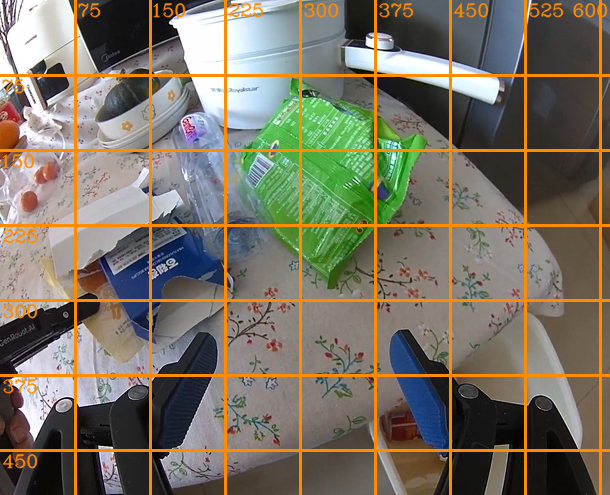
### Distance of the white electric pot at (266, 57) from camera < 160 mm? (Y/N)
N

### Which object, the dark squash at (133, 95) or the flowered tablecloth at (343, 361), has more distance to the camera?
the dark squash

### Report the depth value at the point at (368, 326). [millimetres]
192 mm

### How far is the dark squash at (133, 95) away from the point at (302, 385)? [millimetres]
419 mm

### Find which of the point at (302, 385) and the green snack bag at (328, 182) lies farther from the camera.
the green snack bag at (328, 182)

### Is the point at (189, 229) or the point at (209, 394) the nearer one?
the point at (209, 394)

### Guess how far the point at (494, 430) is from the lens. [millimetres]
50 mm

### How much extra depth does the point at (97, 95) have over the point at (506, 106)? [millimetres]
95 mm

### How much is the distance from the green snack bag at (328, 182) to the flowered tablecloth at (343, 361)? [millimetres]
136 mm

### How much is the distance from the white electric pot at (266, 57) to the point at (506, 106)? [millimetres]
338 mm

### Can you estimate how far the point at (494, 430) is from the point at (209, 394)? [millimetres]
182 mm

